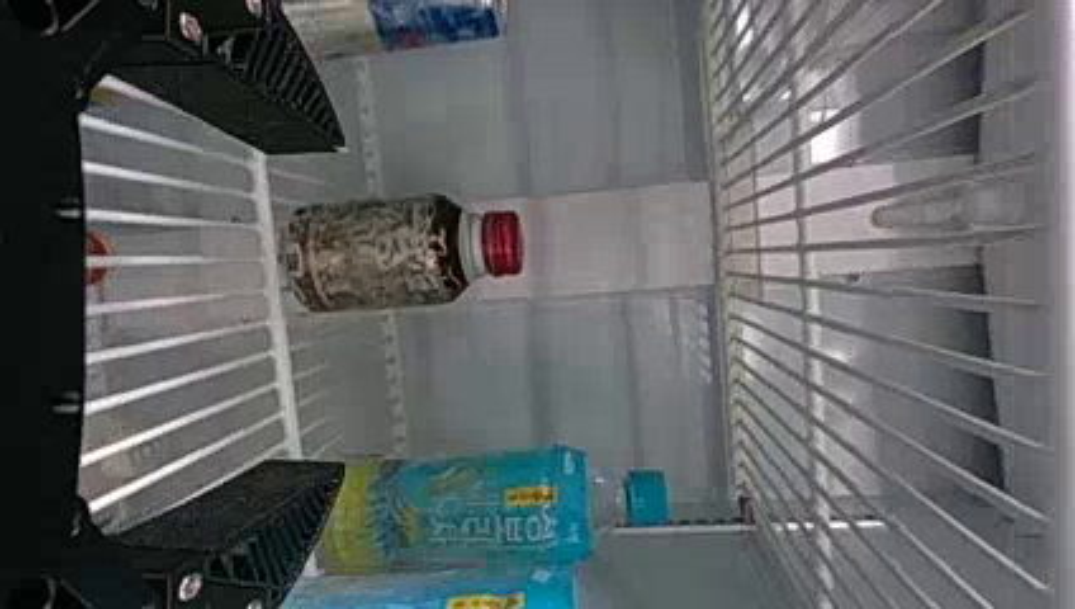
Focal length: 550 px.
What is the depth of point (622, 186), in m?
0.45
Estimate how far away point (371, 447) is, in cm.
44.2
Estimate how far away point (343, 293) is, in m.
0.31
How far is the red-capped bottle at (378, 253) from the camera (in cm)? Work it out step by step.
Actual size ≈ 13.2 cm
Edges: (283, 261), (521, 242)
Apparent size = sqrt((521 - 283)^2 + (261 - 242)^2) = 239 px
Distance = focal length * actual size / apparent size = 550 * 13.2 / 239 = 30.4 cm
